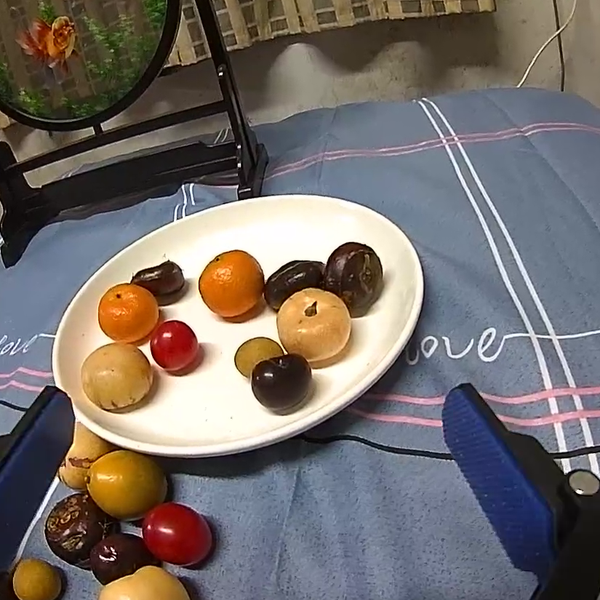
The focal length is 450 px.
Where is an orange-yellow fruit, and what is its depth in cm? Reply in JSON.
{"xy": [232, 278], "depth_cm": 29.2}
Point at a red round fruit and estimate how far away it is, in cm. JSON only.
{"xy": [176, 531], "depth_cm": 16.9}
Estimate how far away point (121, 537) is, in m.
0.172
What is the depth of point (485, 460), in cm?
8.2
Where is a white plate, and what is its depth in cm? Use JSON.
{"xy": [204, 412], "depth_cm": 24.7}
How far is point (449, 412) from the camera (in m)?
0.104
